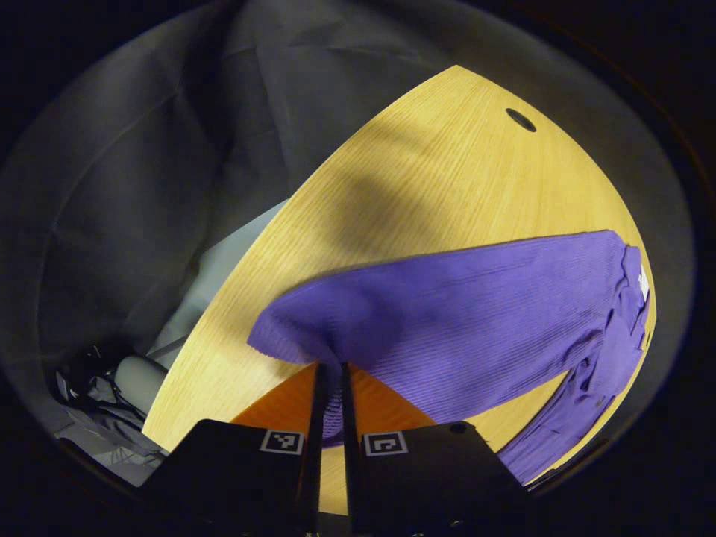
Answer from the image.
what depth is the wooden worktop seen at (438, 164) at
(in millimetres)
188
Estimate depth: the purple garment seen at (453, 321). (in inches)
6.6
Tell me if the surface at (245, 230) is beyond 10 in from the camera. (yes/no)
Yes.
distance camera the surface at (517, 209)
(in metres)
0.197
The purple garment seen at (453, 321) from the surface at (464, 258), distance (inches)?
2.2
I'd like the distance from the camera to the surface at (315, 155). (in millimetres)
633
